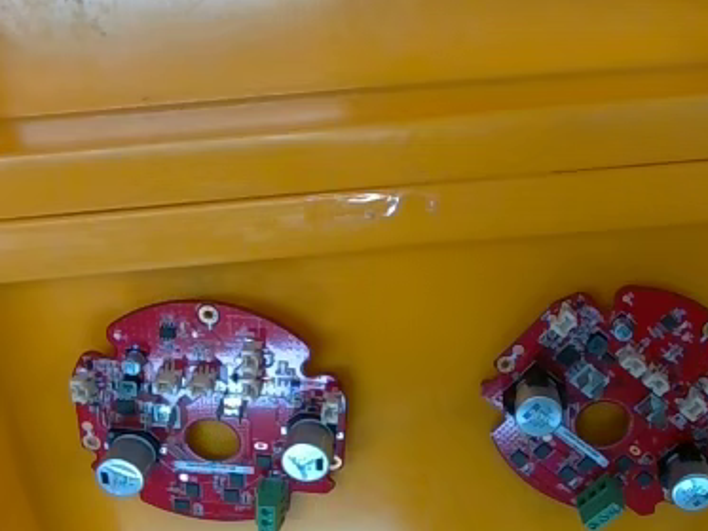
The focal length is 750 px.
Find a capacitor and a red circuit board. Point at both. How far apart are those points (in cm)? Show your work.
Capacitor: pixel (128, 463), depth ≈ 24.4 cm
Red circuit board: pixel (650, 355), depth ≈ 25.0 cm
Difference across the image ≈ 17.7 cm
Depth difference = 25.0 - 24.4 = 0.6 cm
Total distance = √(difference across the image² + depth difference²) = √(17.7² + 0.6²) = 17.7 cm
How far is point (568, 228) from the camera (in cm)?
18.2
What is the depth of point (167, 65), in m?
0.224
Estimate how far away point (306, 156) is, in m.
0.173
